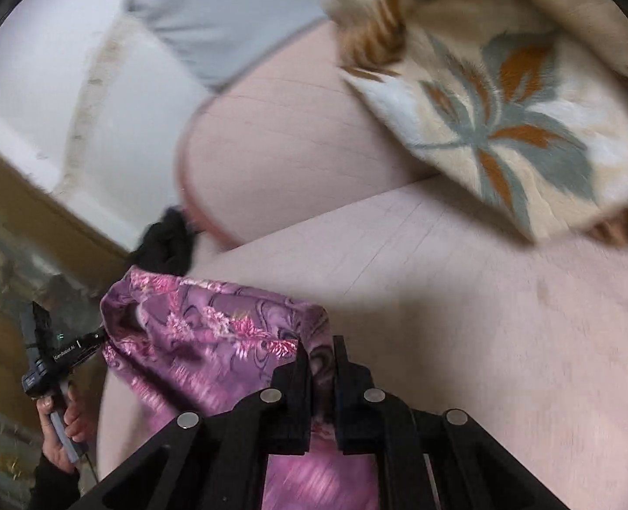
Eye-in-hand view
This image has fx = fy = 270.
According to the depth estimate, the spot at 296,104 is 30.3 centimetres from the camera.
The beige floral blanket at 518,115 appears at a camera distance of 11.8 centimetres.
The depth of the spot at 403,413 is 6.4 centimetres.
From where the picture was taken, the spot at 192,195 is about 46.2 centimetres away.
